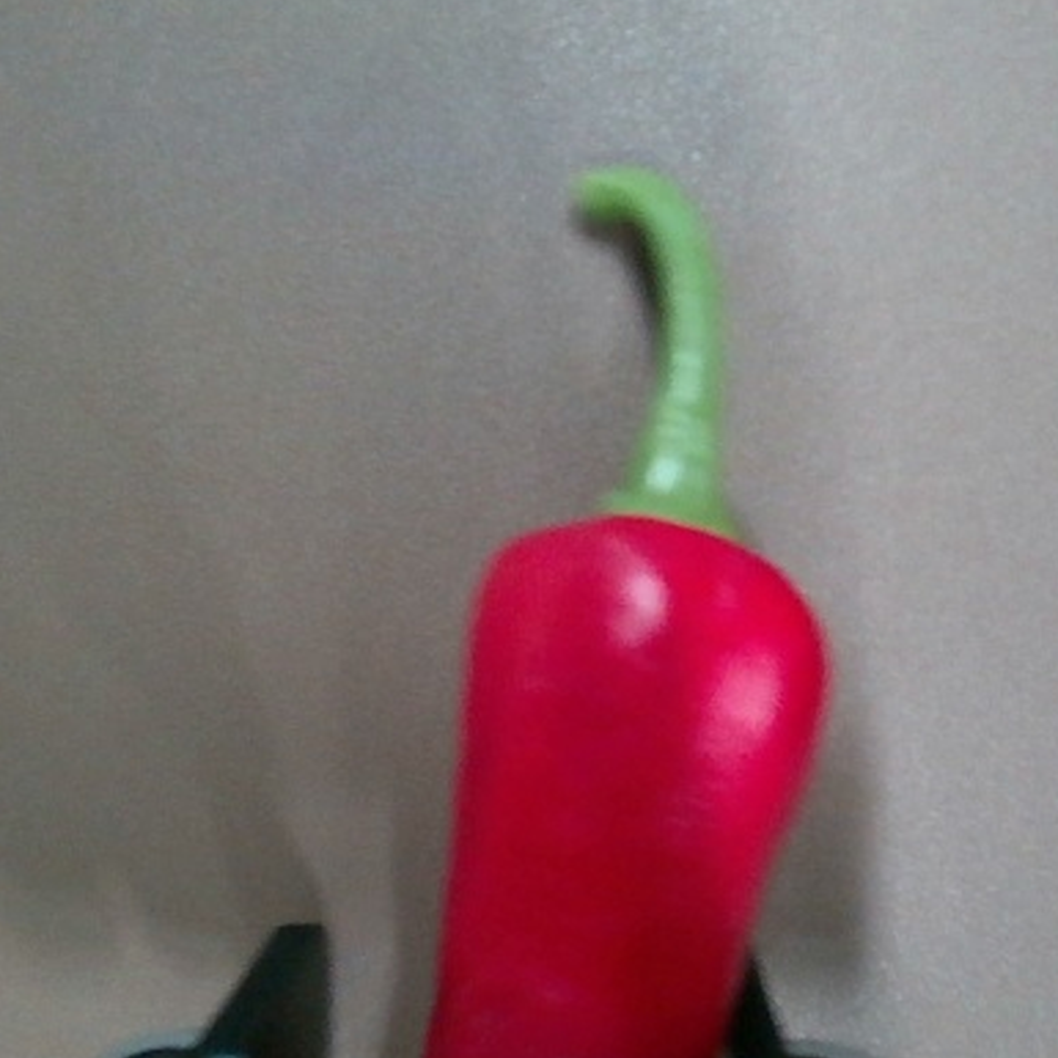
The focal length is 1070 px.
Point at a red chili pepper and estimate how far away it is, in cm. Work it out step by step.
Position in the image: (644, 693)
Opposite edges: (465, 721), (804, 777)
Apparent size = sqrt((804 - 465)^2 + (777 - 721)^2) = 344 px
Physical size ≈ 3.7 cm
Distance = focal length * physical size / apparent size = 1070 * 3.7 / 344 = 11.5 cm
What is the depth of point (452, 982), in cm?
12.1
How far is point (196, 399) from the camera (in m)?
0.14
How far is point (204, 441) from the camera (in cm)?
14.0
